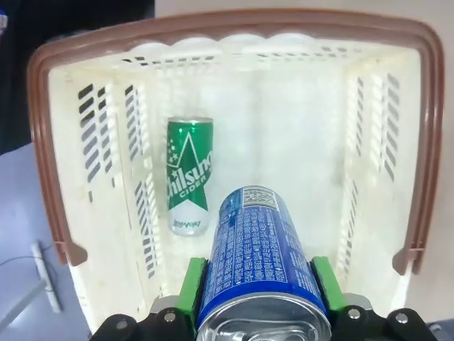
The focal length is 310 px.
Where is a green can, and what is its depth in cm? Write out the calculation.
Position in the image: (190, 176)
Edges: (190, 118), (190, 235)
Size in pixels = 235 - 118 = 117 px
Actual size ≈ 13.1 cm
Distance = focal length * actual size / size in pixels = 310 * 13.1 / 117 = 34.7 cm
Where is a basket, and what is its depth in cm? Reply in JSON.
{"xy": [227, 27], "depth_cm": 14.3}
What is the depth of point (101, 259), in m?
0.25
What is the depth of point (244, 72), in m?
0.34
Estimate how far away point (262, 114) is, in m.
0.35
